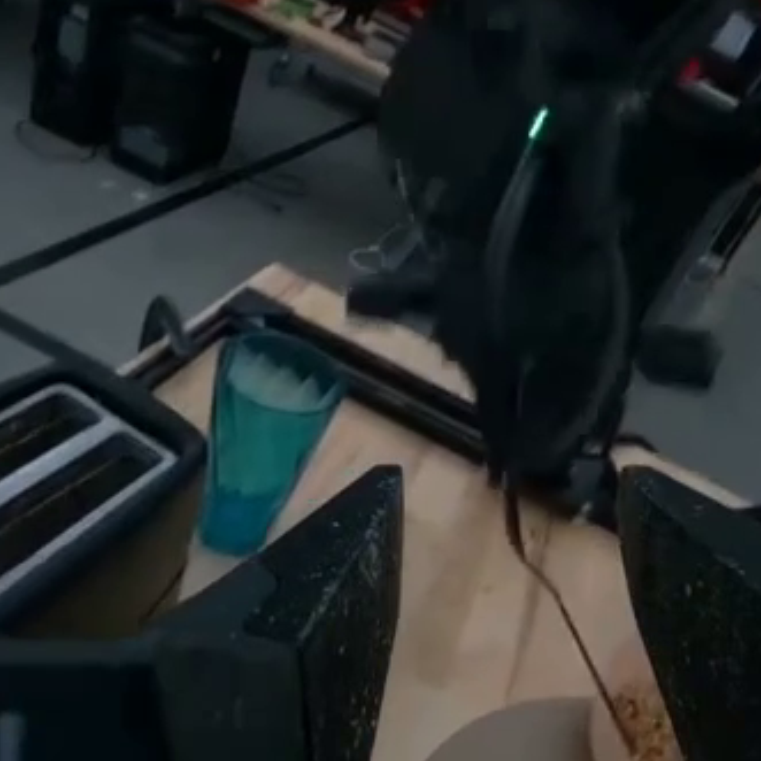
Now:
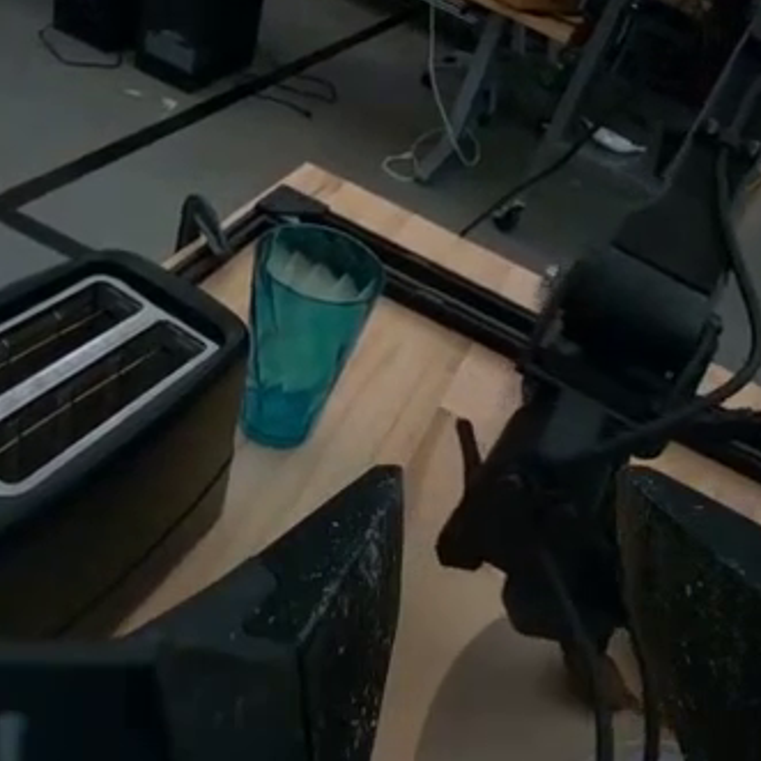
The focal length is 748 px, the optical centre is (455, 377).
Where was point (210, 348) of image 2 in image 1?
[167, 459]
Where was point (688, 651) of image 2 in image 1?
on the gripper
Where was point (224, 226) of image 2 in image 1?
[188, 327]
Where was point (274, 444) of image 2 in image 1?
[231, 551]
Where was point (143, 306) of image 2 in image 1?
[102, 417]
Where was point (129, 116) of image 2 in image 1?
[100, 207]
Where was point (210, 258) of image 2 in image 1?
[172, 360]
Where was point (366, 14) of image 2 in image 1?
[336, 115]
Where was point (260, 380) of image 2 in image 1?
[219, 486]
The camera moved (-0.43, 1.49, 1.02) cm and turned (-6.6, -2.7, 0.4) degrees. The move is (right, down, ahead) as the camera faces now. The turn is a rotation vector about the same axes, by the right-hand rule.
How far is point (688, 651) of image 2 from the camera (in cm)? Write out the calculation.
In image 1: it moves with the camera, so can't triangulate
Depth ~ 8.4 cm
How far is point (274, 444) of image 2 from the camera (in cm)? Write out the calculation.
In image 1: (231, 551)
Lens distortion: small
With the camera's turn undone = (231, 551) rotated by (6.6, 2.7, -0.4) degrees = (274, 462)
Disparity in y = 462 - 444 = 18 px
Pixels from centre = 462 - 377 = 85 px
Depth = (focal length * move down - pixels from centre * move ahead) / disparity = (748 * 1.49 - 85 * 1.02) / 18 = (1114.52 - 86.7) / 18 = 1027.82 / 18 = 57.1 cm
